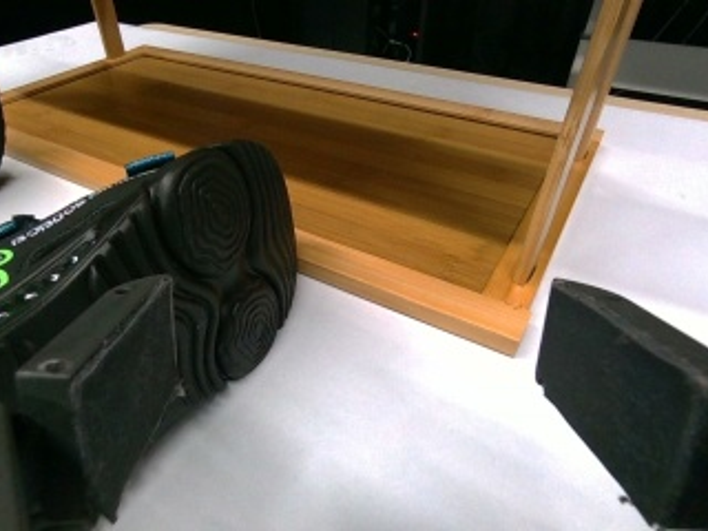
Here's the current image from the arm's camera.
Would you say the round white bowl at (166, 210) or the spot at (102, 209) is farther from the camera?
Not in frame.
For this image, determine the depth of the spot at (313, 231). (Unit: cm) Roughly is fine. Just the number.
26
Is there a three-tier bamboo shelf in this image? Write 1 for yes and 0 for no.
1
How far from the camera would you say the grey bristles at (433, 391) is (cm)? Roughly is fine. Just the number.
Not found.
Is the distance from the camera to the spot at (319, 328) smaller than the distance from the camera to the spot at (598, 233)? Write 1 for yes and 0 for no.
1
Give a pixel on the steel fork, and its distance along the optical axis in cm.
Not in the image.
